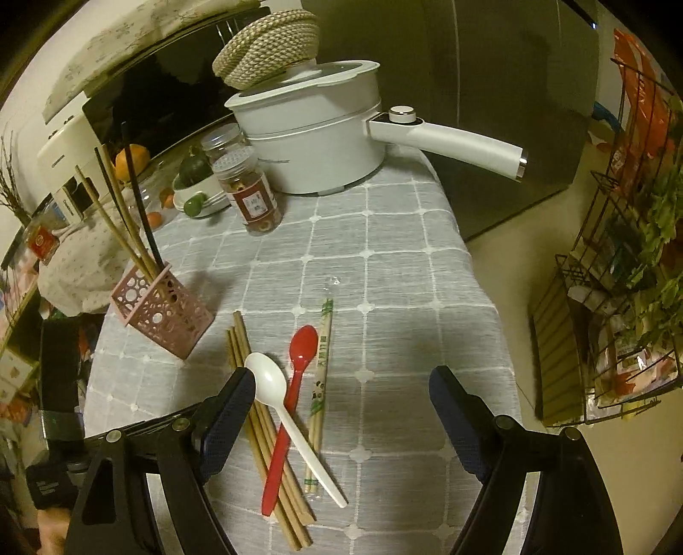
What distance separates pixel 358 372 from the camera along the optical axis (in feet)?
0.739

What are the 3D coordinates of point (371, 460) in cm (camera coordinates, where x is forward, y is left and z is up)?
(18.1, -2.2, -12.7)

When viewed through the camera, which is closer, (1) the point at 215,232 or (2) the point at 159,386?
(2) the point at 159,386

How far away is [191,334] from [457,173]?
539 millimetres

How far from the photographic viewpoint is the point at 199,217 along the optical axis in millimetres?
412

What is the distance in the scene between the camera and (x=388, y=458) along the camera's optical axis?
179 millimetres

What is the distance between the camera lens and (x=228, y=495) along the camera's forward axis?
0.175 metres

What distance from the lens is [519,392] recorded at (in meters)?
0.442

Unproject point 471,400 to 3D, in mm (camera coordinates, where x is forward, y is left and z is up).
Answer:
(81, -46, -36)

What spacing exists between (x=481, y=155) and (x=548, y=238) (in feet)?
2.144

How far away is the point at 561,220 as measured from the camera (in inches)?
26.36

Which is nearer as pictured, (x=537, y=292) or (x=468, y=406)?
(x=468, y=406)

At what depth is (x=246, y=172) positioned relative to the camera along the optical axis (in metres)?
0.270

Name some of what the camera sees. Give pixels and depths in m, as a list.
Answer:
- long handle [453,143]: 0.241 m
- white spoon [273,389]: 0.220 m
- pink perforated holder [164,314]: 0.224 m
- red spoon [299,363]: 0.236 m
- spice jar [252,197]: 0.296 m
- white electric pot [316,137]: 0.282 m

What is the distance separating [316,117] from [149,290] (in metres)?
0.263

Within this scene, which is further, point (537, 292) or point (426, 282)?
point (537, 292)

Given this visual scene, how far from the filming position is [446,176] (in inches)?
17.66

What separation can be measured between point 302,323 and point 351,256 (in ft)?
0.316
